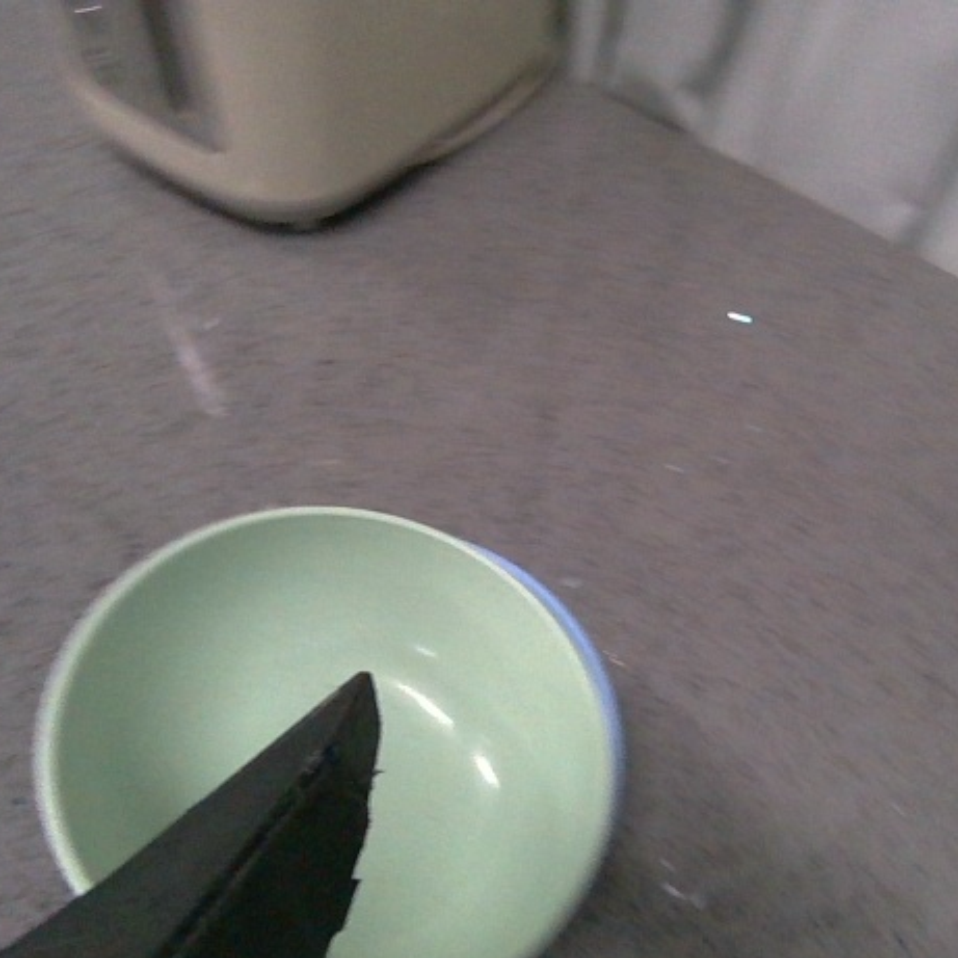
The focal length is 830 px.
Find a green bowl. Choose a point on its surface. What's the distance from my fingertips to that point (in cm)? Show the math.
Where the fingertips would meet: pixel (666, 694), depth ~ 10.0 cm
Green bowl: pixel (229, 632), depth ~ 24.4 cm
Forward = object depth - fingertip depth = 24.4 - 10.0 = 14.4 cm
Right of the fingertips ~ -11.8 cm
Down from the fingertips ~ 1.4 cm
Distance = sqrt(forward**2 + right**2 + down**2) = sqrt(14.4**2 + (-11.8)**2 + 1.4**2) = 18.7 cm
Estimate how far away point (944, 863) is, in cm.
27.8
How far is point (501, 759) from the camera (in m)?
0.261
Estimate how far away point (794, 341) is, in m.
0.430
